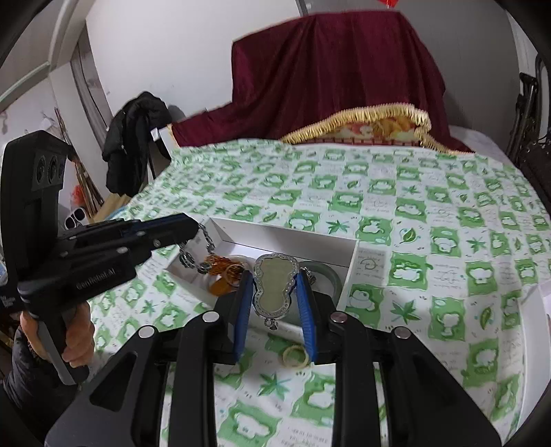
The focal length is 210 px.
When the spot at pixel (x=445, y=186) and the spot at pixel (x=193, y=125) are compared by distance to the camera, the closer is the spot at pixel (x=445, y=186).
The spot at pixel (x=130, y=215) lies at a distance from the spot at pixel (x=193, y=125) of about 304 mm.
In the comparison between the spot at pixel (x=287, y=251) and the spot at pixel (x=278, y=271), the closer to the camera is the spot at pixel (x=278, y=271).
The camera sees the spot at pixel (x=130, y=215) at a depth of 432 mm.
